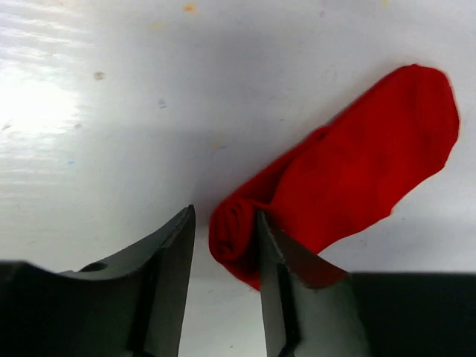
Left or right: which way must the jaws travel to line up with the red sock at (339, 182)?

Right for the red sock at (339, 182).

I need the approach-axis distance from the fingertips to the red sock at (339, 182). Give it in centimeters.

2.1 centimeters along the approach axis.

